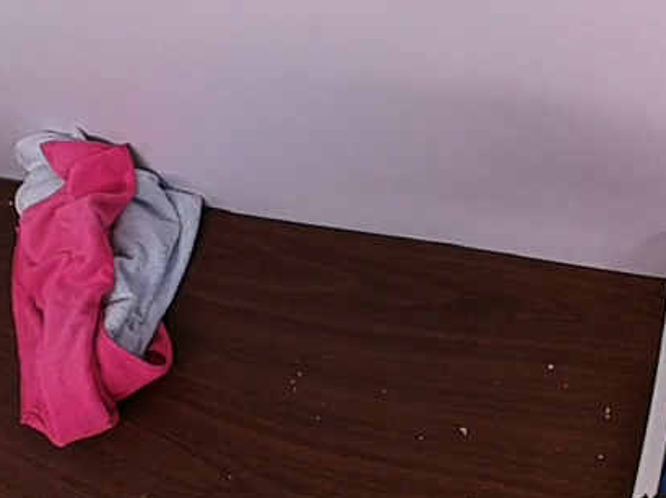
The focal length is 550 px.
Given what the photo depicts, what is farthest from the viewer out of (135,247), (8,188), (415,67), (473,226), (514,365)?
(8,188)

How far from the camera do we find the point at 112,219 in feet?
1.548

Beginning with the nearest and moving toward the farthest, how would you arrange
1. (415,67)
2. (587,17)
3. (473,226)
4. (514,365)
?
(587,17)
(415,67)
(514,365)
(473,226)

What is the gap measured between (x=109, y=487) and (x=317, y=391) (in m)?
0.196

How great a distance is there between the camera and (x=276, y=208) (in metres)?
0.510

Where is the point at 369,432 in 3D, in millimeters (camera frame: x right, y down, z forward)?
(26, 138, 400)

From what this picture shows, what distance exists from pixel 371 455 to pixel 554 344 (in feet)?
0.551

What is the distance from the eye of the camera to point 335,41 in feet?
1.094

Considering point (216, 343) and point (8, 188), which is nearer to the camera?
point (216, 343)

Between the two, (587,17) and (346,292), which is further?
(346,292)

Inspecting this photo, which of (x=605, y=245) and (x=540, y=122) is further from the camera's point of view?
(x=605, y=245)

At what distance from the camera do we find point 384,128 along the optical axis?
38.6cm

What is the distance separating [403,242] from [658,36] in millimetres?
286

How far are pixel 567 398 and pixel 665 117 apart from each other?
22.0 cm

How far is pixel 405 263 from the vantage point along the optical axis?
1.557 ft

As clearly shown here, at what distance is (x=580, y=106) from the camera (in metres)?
0.311

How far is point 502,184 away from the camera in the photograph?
0.393 m

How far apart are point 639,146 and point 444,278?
200 mm

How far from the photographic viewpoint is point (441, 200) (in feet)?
1.414

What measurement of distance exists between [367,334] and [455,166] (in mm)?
153

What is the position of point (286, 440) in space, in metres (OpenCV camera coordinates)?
(-0.037, 0.146, 0.406)

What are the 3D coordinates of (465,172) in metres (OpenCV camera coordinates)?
(0.097, -0.056, 0.396)

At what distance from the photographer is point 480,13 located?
0.931ft
